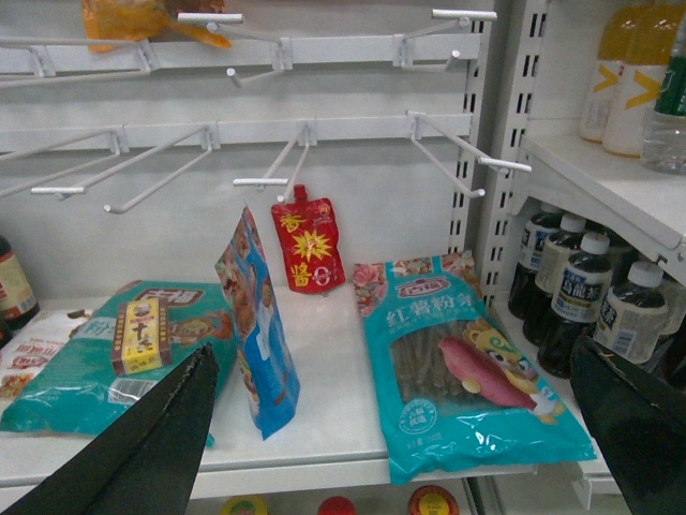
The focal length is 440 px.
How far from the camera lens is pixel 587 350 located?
0.094 m

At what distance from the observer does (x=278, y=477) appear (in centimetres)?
44.3

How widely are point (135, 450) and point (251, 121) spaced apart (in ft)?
1.882

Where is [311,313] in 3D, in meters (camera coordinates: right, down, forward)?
(-0.062, 0.071, 0.671)

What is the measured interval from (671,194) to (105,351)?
0.627 metres

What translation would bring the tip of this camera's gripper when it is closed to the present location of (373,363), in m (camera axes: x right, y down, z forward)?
(0.019, 0.097, 0.444)

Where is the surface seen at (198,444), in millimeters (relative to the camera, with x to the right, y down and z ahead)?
(-32, 37, 89)

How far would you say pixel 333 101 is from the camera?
1.946 feet

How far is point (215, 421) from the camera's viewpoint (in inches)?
19.30

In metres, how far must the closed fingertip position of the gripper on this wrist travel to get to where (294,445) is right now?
0.403

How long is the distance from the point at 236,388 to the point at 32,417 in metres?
0.211

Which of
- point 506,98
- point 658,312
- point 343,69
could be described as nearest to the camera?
point 658,312

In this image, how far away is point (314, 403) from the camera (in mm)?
510

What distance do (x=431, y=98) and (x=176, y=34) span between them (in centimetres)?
34.1

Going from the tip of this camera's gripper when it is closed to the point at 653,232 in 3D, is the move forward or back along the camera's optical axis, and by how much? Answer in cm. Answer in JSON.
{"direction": "forward", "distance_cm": 26.8}

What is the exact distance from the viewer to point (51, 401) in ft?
1.484

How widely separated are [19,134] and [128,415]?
2.226 ft

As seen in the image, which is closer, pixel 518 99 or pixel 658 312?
pixel 658 312

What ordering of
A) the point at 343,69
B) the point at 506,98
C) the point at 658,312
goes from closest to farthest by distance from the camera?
the point at 658,312 → the point at 343,69 → the point at 506,98

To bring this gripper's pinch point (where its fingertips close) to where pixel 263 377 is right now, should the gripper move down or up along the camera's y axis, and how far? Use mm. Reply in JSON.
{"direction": "down", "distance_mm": 85}

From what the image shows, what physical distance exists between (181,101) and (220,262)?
33.1cm

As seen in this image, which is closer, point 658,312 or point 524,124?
point 658,312

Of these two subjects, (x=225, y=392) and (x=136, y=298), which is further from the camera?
(x=136, y=298)

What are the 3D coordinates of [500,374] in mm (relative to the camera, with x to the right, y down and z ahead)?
(168, 122, 489)

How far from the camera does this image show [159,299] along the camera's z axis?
572 millimetres

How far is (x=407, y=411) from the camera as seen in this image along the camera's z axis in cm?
46.7

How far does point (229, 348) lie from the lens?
21.84 inches
